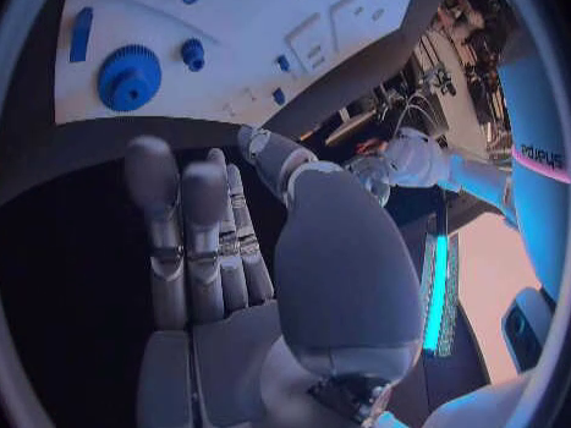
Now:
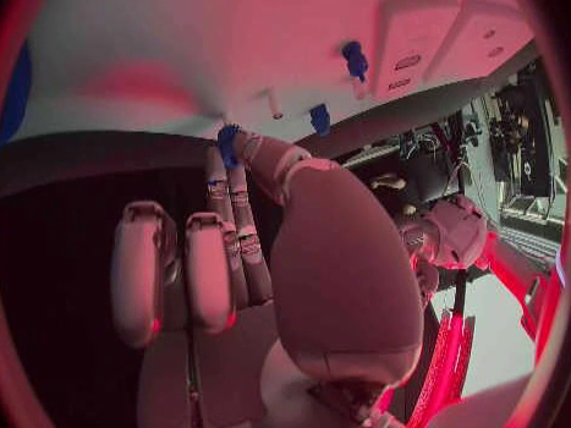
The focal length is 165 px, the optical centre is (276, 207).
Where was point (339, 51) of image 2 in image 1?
[275, 62]
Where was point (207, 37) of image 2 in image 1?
[221, 73]
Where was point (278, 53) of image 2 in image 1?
[248, 72]
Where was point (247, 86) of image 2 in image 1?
[237, 89]
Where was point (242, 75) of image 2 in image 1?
[234, 85]
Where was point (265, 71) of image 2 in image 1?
[244, 81]
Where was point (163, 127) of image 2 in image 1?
[197, 116]
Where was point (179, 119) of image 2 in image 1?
[205, 111]
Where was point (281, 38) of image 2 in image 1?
[248, 66]
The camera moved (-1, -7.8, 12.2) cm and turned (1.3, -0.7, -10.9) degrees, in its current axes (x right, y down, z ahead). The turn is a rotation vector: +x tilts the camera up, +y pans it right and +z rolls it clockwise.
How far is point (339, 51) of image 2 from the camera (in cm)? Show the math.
Same point in image 1: (275, 62)
Lens distortion: too large to triangulate
Depth ≈ 8.8 cm
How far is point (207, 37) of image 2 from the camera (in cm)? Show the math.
Same point in image 1: (221, 73)
Lens distortion: too large to triangulate
Depth ≈ 5.6 cm
